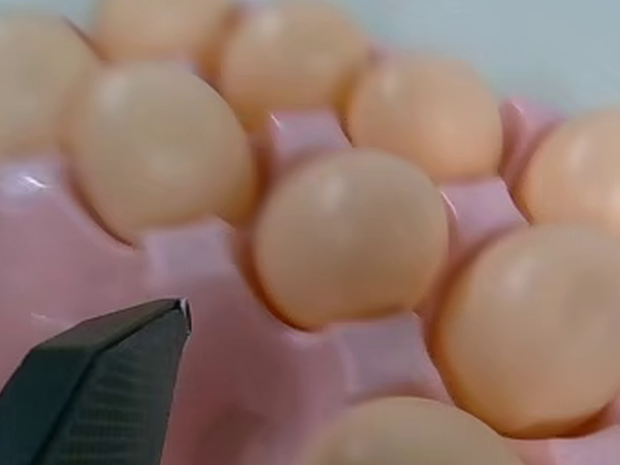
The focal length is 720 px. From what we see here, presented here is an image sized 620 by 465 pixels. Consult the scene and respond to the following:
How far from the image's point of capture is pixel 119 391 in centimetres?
8.0

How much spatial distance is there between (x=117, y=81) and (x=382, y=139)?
57 mm

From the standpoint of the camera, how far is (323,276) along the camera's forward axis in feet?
0.423

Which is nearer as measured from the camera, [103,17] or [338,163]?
[338,163]

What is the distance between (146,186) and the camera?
0.492ft

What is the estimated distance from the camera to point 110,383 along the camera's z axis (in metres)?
0.078

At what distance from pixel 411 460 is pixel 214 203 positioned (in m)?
0.074

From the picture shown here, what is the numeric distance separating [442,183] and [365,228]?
3.3cm

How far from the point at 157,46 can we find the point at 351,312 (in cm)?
9.9

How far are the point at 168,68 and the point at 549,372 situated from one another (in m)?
0.103

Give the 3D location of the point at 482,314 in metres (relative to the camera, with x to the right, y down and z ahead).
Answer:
(0.031, 0.015, 0.124)

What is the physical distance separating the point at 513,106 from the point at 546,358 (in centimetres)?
8.0

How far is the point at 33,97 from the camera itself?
0.170 m

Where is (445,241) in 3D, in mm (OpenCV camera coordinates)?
(26, 2, 135)

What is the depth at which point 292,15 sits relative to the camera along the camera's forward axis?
177 mm

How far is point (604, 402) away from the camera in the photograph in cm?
11.8

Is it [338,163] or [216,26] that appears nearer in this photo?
[338,163]

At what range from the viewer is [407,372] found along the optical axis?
122mm

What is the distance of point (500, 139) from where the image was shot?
0.164 metres

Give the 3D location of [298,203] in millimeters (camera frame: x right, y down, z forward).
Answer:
(-2, -5, 136)
